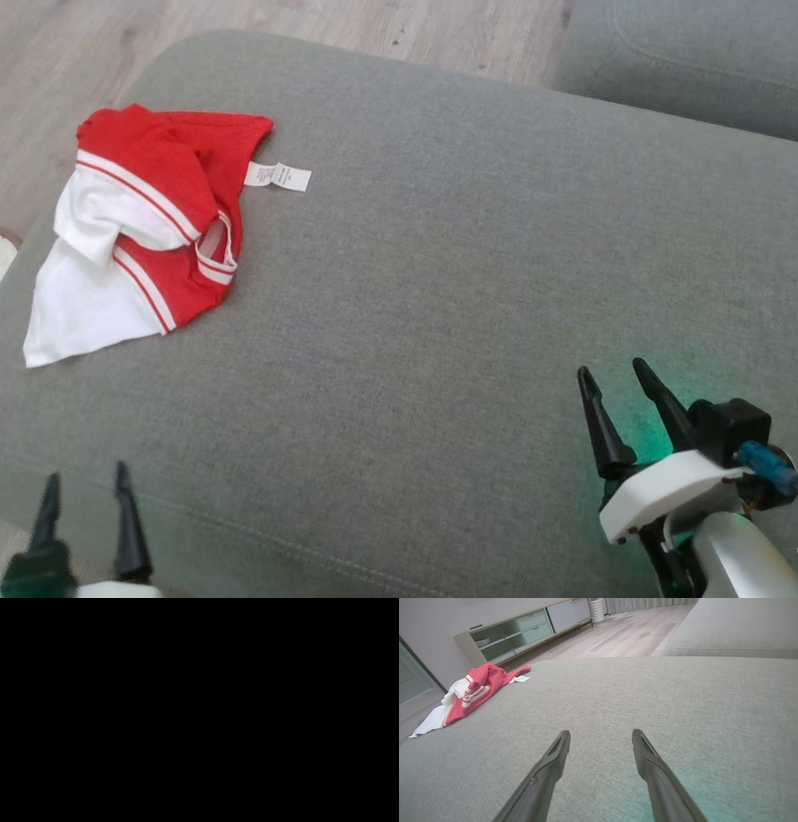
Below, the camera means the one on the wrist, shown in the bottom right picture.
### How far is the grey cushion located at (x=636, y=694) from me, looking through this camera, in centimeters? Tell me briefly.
The range from the camera to the grey cushion located at (x=636, y=694) is 20.8 centimeters.

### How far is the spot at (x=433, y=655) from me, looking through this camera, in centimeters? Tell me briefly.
The range from the camera to the spot at (x=433, y=655) is 145.8 centimeters.

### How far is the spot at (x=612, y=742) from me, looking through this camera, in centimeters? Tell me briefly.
The range from the camera to the spot at (x=612, y=742) is 15.8 centimeters.

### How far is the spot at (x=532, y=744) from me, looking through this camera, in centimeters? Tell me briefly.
The range from the camera to the spot at (x=532, y=744) is 18.8 centimeters.

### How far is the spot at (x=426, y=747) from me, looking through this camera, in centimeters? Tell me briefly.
The range from the camera to the spot at (x=426, y=747) is 26.9 centimeters.

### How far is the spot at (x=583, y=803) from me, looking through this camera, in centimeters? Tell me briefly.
The range from the camera to the spot at (x=583, y=803) is 12.3 centimeters.

